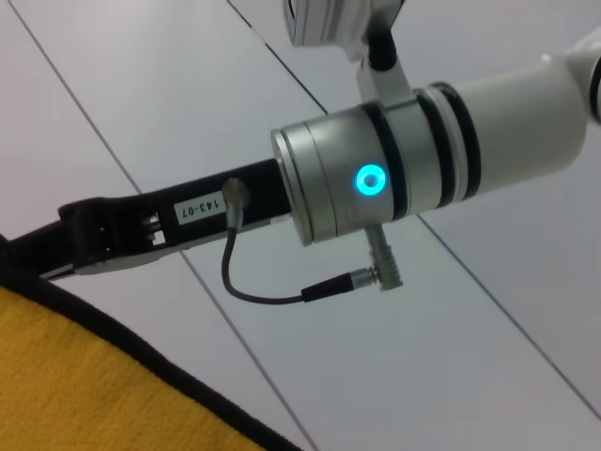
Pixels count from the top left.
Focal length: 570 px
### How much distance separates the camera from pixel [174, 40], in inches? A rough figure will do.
31 inches.

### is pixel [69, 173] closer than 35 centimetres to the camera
No.

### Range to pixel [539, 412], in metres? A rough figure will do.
It's roughly 0.70 metres from the lens.

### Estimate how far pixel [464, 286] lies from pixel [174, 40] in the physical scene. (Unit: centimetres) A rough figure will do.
I'd say 52 centimetres.

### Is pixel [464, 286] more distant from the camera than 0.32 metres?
Yes.

